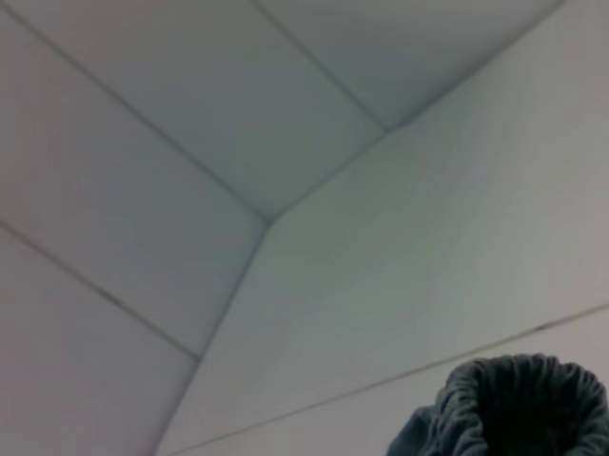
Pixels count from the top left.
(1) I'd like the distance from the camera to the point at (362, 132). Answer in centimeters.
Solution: 105.2 cm
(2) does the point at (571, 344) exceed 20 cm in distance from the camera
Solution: yes
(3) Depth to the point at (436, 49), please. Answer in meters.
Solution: 0.910 m
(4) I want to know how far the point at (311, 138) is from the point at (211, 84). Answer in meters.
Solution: 0.208 m
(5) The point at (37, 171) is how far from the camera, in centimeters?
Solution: 97.5 cm
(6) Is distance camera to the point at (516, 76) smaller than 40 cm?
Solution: no
